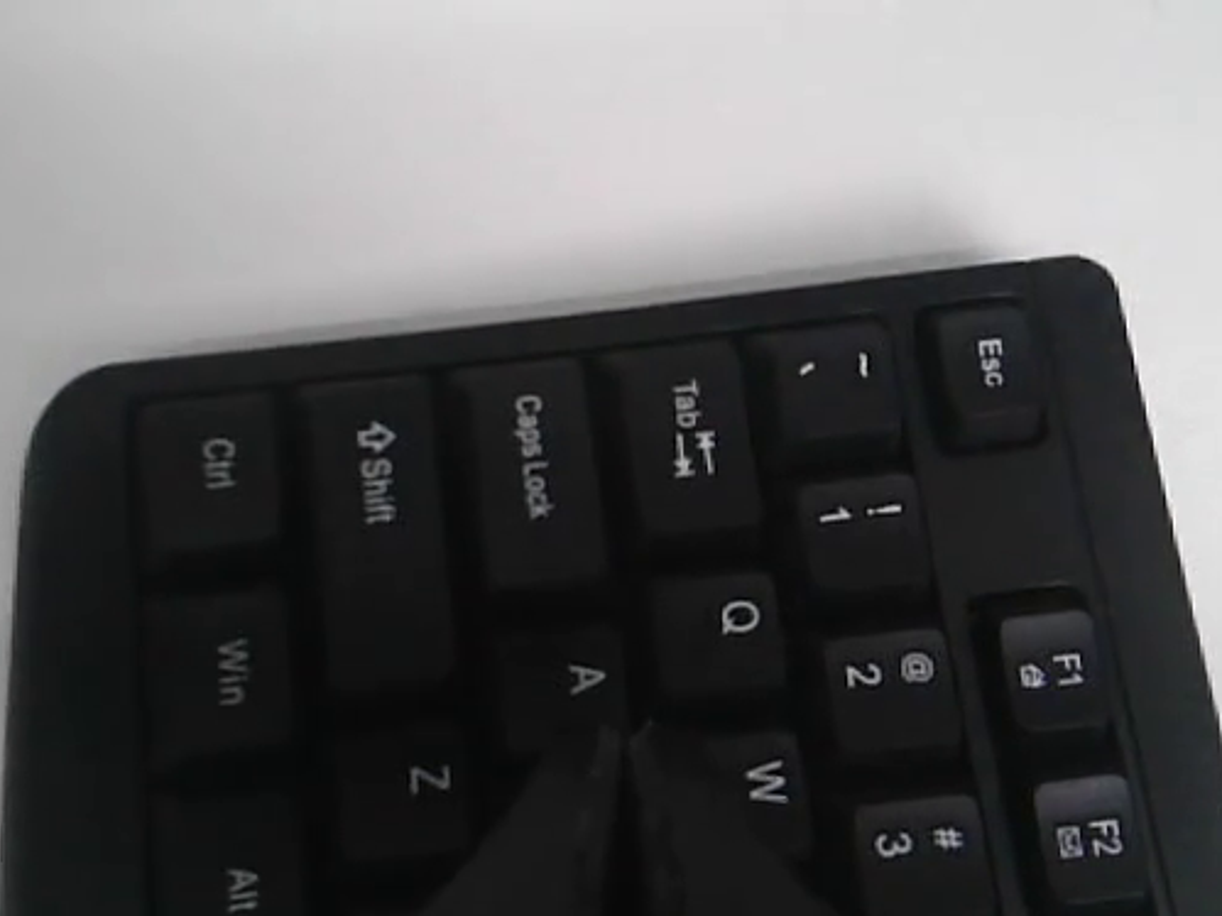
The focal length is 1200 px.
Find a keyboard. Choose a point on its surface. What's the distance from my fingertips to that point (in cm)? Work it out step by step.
Where the fingertips would meet: pixel (623, 877), depth ≈ 12.0 cm
Keyboard: pixel (841, 527), depth ≈ 14.4 cm
Ahead = object depth − fingertip depth = 14.4 − 12.0 = 2.4 cm
Right of the fingertips ≈ 2.6 cm
Down from the fingertips ≈ -3.5 cm
Distance = √(ahead² + right² + down²) = √(2.4² + 2.6² + (-3.5)²) = 5.0 cm
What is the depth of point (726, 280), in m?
0.173
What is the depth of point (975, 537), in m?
0.146
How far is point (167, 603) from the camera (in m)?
0.142
